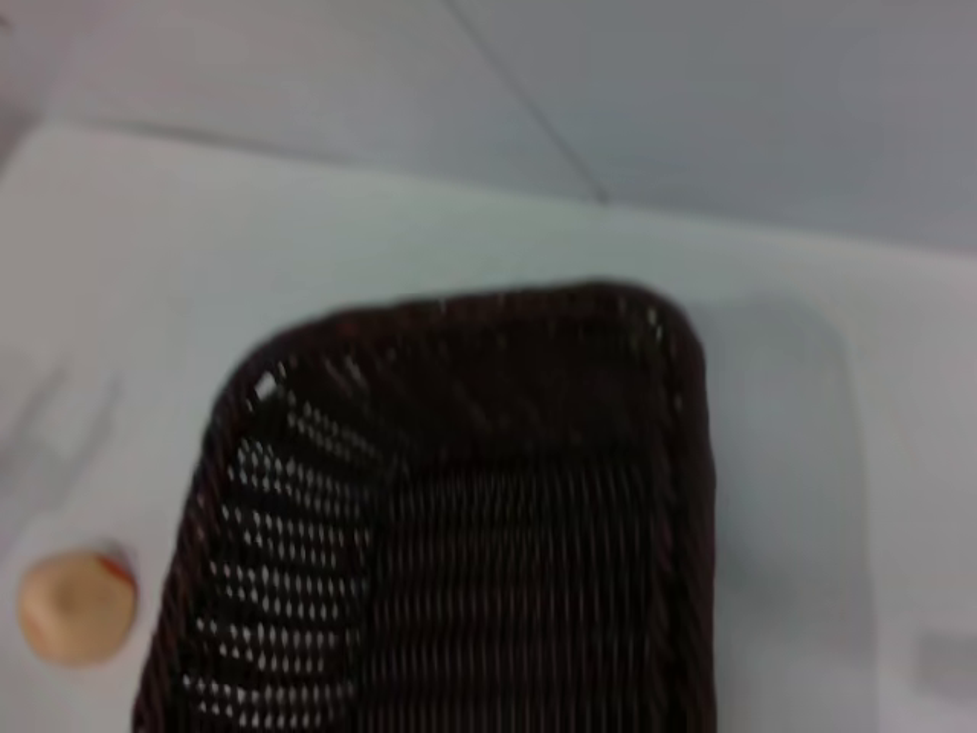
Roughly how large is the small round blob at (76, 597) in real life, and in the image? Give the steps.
Real size: about 5.9 cm
Edge pixels: (62, 552), (97, 662)
Apparent size = sqrt((97 - 62)^2 + (662 - 552)^2) = 115 px
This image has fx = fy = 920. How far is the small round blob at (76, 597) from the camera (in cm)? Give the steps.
Distance = focal length * real size / apparent size = 920 * 5.9 / 115 = 47.2 cm
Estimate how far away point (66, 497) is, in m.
0.557
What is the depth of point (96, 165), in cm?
71.1
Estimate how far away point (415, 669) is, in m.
0.388
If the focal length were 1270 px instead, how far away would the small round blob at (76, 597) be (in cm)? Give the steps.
Distance = focal length * real size / apparent size = 1270 * 5.9 / 115 = 65.2 cm
